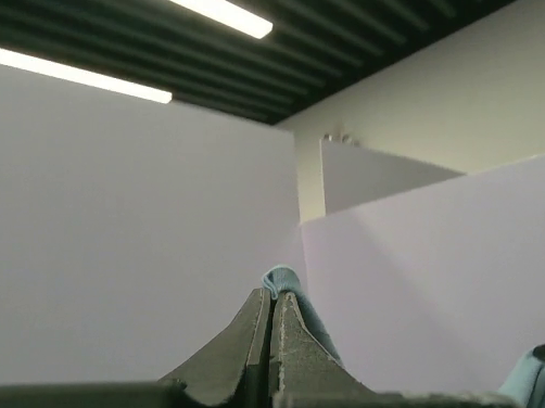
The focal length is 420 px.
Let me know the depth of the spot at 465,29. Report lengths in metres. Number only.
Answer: 2.256
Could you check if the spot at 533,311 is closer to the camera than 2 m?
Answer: yes
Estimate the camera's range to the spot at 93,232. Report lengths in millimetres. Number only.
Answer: 828
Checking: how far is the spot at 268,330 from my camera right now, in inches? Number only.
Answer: 4.1
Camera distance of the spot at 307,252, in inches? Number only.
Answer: 48.1
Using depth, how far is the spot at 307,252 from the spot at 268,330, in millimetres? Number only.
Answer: 1127
